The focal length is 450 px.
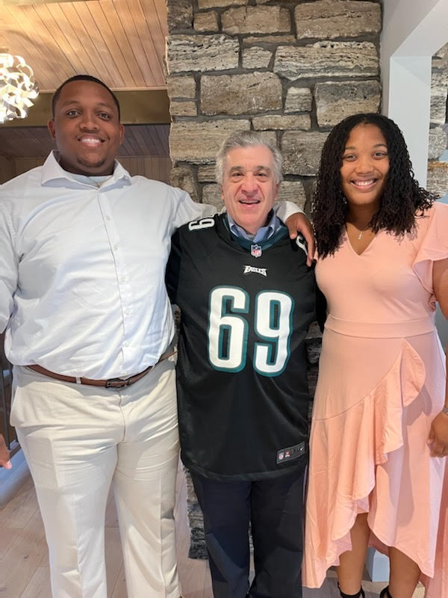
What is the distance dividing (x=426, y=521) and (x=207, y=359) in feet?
2.70

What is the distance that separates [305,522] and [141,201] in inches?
47.5

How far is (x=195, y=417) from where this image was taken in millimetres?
1426

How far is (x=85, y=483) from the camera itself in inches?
52.9

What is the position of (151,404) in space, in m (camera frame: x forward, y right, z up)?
(1.40, -0.23, -0.33)

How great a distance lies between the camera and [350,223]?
1413 millimetres

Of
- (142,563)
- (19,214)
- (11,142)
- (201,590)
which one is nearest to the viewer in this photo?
(19,214)

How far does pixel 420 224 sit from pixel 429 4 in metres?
0.71

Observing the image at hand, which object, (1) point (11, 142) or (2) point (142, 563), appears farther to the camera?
(1) point (11, 142)

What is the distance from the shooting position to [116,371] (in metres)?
1.30

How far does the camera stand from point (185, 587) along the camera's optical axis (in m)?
1.89

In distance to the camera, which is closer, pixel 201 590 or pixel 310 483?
pixel 310 483

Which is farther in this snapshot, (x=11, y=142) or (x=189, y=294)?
(x=11, y=142)

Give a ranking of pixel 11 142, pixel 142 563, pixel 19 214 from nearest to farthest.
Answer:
pixel 19 214 → pixel 142 563 → pixel 11 142

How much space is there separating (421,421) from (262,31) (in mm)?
1575

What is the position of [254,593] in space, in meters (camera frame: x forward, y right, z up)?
(1.56, 0.11, -1.03)

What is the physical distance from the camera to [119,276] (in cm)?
130

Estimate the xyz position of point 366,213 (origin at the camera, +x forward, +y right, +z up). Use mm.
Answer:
(1378, 440, 264)

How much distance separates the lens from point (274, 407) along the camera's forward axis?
1365 millimetres

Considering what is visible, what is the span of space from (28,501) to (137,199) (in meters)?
1.98

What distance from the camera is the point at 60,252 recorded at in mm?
1254

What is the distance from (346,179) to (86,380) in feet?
3.20

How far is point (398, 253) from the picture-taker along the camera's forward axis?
1.27 metres
